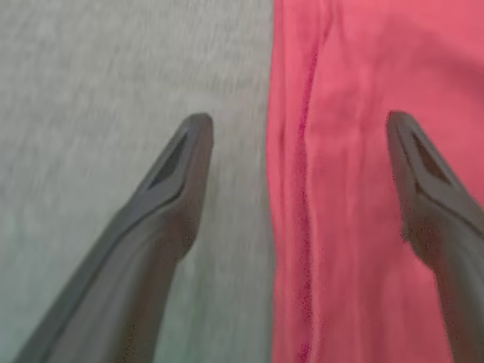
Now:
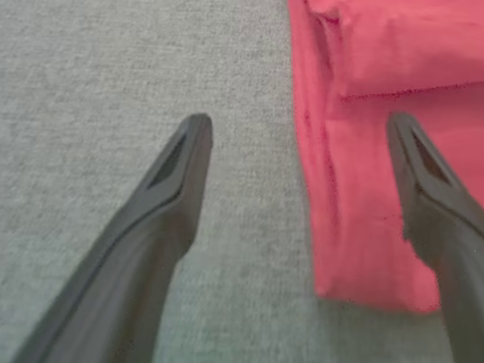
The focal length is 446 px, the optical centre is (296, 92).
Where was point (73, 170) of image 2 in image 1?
[122, 71]
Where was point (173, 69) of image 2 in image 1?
out of view
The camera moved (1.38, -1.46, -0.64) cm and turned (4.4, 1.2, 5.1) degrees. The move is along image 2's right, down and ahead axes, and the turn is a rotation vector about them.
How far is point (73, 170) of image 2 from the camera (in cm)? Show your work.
In image 1: (122, 71)
Lens distortion: small
Corrected for the turn = (122, 71) rotated by (-4.4, -1.2, -5.1) degrees = (111, 121)
Shift in y = 121 - 170 = -49 px
Pixels from centre = 121 - 92 = 29 px
Depth = (focal length × move down - pixels from centre × move ahead) / shift = (446 × (-1.46) - 29 × (-0.64)) / (-49) = (-651.16 - (-18.56)) / (-49) = -632.6 / (-49) = 12.9 cm
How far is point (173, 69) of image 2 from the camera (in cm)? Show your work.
In image 1: out of view, so can't triangulate
Depth by eye ≈ 15.7 cm
